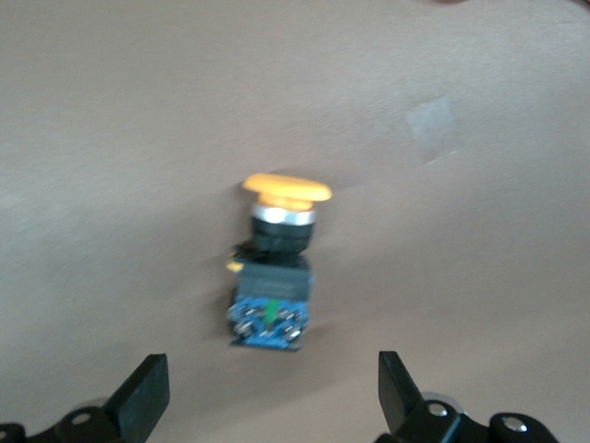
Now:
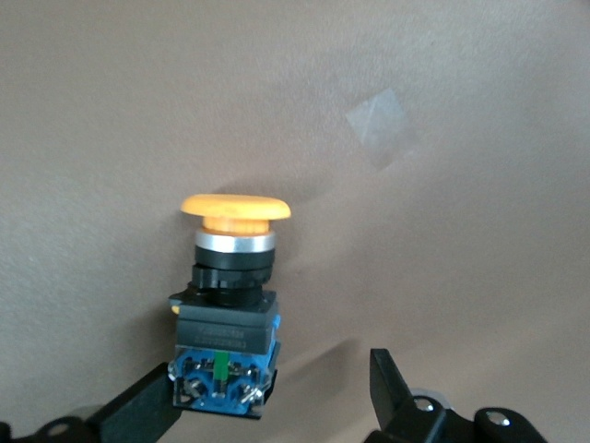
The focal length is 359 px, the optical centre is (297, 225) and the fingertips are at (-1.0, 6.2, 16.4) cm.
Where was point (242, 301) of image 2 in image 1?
[287, 262]
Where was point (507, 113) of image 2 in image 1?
[540, 132]
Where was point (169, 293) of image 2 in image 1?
[226, 252]
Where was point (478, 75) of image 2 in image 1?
[521, 96]
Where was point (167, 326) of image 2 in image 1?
[224, 279]
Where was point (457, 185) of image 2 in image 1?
[487, 186]
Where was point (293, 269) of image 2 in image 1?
[326, 247]
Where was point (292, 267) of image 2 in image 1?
[326, 244]
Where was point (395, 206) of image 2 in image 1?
[430, 196]
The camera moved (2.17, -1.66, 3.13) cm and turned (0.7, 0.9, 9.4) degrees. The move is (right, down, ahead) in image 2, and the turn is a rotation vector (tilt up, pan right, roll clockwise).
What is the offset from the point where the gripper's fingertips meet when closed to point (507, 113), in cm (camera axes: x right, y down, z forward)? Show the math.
Match in image 1: (540, 132)
Lens distortion: small
Corrected for the turn = (540, 132) rotated by (-0.7, -0.9, -9.4) degrees = (513, 100)
Disparity in y = 100 − 113 = -13 px
Pixels from centre = 100 − 225 = -125 px
Depth = (focal length × move down − pixels from centre × move ahead) ÷ disparity = (359 × (-1.66) − (-125) × 3.13) ÷ (-13) = (-595.94 − (-391.25)) ÷ (-13) = -204.69 ÷ (-13) = 15.7 cm
Right of the camera = (x − centre x) × depth ÷ focal length = (507 − 297) × 15.7 ÷ 359 = 9.2 cm
Down from the camera = (y − centre y) × depth ÷ focal length = (113 − 225) × 15.7 ÷ 359 = -4.9 cm
Offset = (right, down, depth) − fingertips = (9.2, -4.9, 15.7) − (-1.0, 6.2, 16.4) = (10.2, -11.1, -0.7) cm
Would the fingertips close on that exact spot? no
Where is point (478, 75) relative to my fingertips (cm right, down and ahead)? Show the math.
Match in image 1: (521, 96)
Lens distortion: small
Corrected for the turn = (521, 96) rotated by (-0.7, -0.9, -9.4) degrees = (489, 68)
Disparity in x = 489 − 478 = 11 px
Pixels from centre = 489 − 297 = 192 px
Depth = (focal length × move right − pixels from centre × move ahead) ÷ disparity = (359 × 2.17 − 192 × 3.13) ÷ 11 = (779.03 − 600.96) ÷ 11 = 178.07 ÷ 11 = 16.2 cm
Right of the camera ≈ 8.3 cm
Down from the camera ≈ -6.9 cm
Offset = (right, down, depth) − fingertips = (8.3, -6.9, 16.2) − (-1.0, 6.2, 16.4) = (9.3, -13.1, -0.2) cm
Would the fingertips close on that exact spot? no
